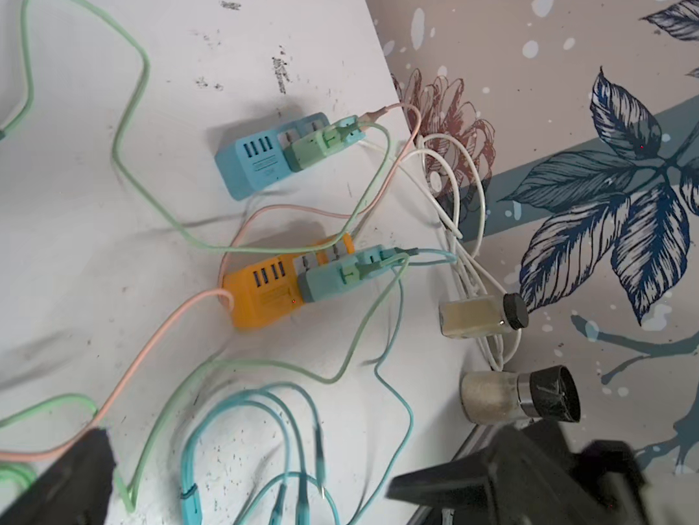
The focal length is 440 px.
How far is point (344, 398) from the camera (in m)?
0.446
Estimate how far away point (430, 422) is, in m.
0.535
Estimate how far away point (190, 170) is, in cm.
39.6
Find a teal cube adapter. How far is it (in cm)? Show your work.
Position in the image: (251, 163)
Endpoints: (265, 130), (288, 174)
Apparent span = sqrt((288 - 265)**2 + (174 - 130)**2) = 50 px
Physical span ~ 4.7 cm
Distance = focal length * physical span / apparent span = 440 * 4.7 / 50 = 41.4 cm
